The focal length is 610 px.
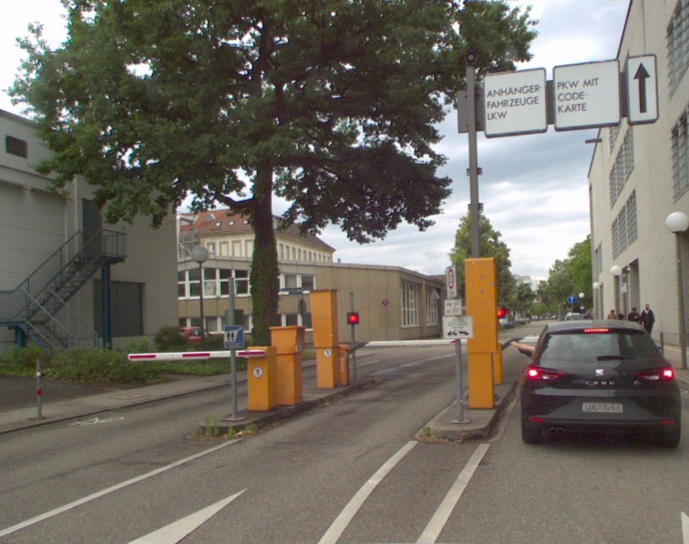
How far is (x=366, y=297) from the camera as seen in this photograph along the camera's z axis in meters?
39.6

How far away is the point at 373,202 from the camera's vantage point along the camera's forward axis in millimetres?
25749

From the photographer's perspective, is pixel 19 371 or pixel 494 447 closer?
pixel 494 447

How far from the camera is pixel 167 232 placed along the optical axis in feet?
95.0

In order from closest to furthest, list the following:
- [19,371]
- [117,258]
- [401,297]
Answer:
1. [19,371]
2. [117,258]
3. [401,297]

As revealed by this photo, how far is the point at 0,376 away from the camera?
1585cm

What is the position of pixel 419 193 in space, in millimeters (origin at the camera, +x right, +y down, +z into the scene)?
(2704, -2681, 21516)

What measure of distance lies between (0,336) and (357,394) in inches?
548

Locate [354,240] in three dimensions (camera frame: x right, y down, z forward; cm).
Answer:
(55, -138, 2783)

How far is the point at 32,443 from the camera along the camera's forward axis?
8.75 m

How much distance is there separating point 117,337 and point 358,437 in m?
20.0

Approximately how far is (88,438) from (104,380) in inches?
283

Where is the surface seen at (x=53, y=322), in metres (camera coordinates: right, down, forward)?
(-10.35, 1.84, 22.52)

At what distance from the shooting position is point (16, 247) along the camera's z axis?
69.9ft

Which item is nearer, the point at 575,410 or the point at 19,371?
the point at 575,410

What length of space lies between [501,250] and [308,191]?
1195 inches

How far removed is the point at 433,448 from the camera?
22.3 feet

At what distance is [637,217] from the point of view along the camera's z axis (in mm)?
36785

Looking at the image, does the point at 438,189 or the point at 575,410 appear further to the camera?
the point at 438,189

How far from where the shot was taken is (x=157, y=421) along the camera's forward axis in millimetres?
10177

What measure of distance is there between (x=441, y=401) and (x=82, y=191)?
1867cm

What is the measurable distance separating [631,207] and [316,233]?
22.1 meters

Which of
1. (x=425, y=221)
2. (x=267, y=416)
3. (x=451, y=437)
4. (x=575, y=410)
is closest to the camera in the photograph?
(x=575, y=410)
